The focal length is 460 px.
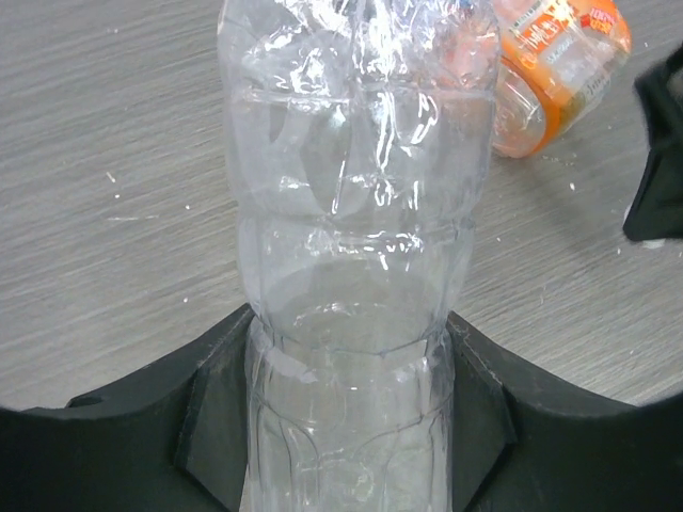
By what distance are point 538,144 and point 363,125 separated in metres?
0.292

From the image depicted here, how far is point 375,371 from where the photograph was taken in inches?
3.84

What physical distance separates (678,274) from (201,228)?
369mm

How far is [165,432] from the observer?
0.230 ft

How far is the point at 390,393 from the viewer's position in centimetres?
9.8

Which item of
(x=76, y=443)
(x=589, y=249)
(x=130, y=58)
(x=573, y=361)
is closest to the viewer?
(x=76, y=443)

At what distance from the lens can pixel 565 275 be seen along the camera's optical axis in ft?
1.131

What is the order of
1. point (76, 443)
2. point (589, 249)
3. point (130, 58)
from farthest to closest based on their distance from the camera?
point (130, 58) > point (589, 249) > point (76, 443)

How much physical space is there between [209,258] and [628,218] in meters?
0.286

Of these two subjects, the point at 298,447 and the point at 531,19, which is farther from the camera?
the point at 531,19

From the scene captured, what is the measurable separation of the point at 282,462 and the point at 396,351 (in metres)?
0.040

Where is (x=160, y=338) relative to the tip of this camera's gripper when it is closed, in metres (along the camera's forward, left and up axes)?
(0.178, 0.128, -0.040)

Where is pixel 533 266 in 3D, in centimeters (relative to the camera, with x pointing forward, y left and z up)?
(34.7, -14.6, -0.8)

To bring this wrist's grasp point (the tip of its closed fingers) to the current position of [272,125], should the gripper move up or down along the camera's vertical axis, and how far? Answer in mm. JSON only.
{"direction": "up", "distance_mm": 44}

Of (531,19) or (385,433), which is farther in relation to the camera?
(531,19)

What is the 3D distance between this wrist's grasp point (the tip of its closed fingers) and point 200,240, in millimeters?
230

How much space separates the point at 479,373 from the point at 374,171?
4.5cm

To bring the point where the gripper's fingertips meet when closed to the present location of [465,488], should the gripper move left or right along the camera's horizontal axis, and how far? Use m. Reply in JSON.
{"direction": "right", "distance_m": 0.027}

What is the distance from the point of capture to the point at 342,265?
93 millimetres

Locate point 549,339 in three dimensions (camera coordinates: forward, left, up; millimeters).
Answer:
(330, -151, -61)

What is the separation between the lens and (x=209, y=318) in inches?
13.09

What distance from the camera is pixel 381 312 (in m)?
0.097

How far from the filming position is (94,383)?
31.8 cm

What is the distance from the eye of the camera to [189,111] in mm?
384

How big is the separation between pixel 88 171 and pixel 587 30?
16.01 inches

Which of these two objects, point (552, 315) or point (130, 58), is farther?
point (130, 58)

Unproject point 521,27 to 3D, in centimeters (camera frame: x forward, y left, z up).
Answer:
(34.8, -13.8, 17.6)
